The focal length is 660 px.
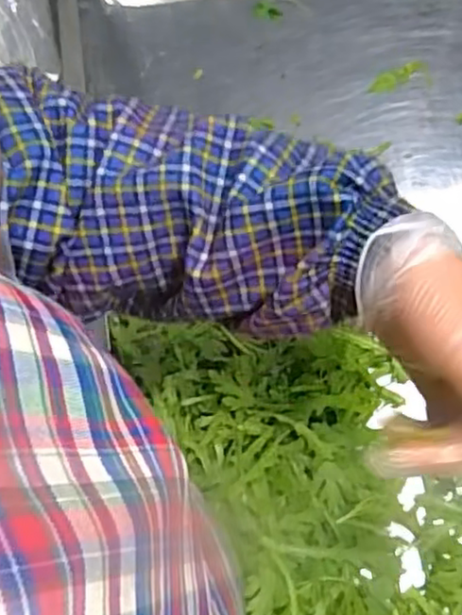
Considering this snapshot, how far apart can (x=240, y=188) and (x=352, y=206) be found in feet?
0.179

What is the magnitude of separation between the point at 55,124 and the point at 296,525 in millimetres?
270

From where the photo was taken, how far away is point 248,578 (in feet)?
1.312

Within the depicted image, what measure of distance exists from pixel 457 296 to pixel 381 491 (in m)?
0.203

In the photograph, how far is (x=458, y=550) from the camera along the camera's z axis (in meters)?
0.415

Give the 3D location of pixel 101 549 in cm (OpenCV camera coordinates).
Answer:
(-3.5, 6.8, 19.3)

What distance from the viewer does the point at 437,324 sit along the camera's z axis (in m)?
0.271

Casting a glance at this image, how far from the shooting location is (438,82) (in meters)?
0.607

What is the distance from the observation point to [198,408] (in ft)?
1.507

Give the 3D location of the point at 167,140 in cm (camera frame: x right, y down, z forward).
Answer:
(-3.0, -8.4, 34.2)

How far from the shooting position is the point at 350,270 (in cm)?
31.2

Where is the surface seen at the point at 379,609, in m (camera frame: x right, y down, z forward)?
(0.092, 0.186, 0.398)

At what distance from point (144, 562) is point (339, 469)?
246mm

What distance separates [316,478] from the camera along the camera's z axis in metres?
0.428

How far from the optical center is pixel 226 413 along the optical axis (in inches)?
17.80

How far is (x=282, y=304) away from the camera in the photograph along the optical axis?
0.319 metres

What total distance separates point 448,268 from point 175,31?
1.641 feet
